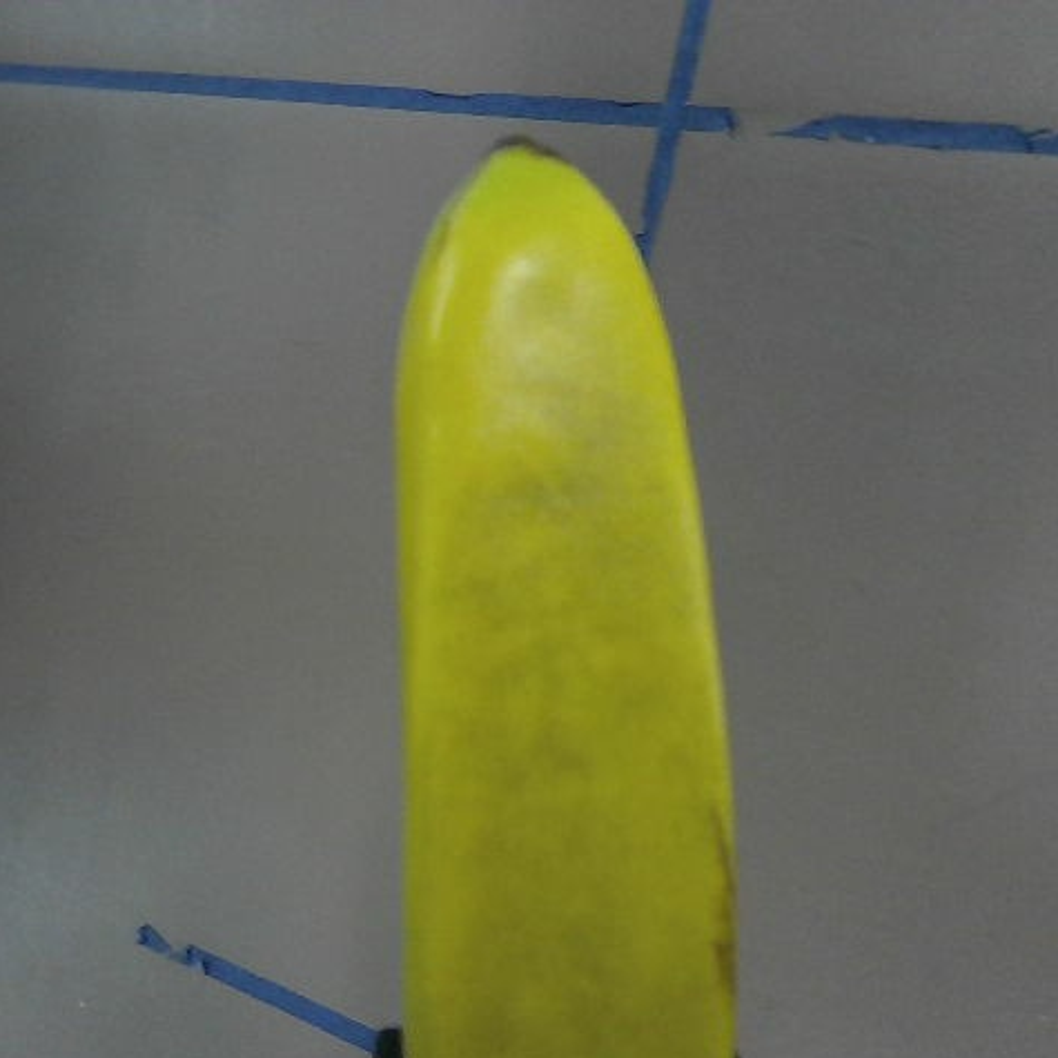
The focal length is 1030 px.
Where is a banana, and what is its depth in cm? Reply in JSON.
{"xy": [571, 880], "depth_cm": 12.2}
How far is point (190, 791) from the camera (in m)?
0.476
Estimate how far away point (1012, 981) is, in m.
0.345
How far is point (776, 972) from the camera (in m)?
0.374
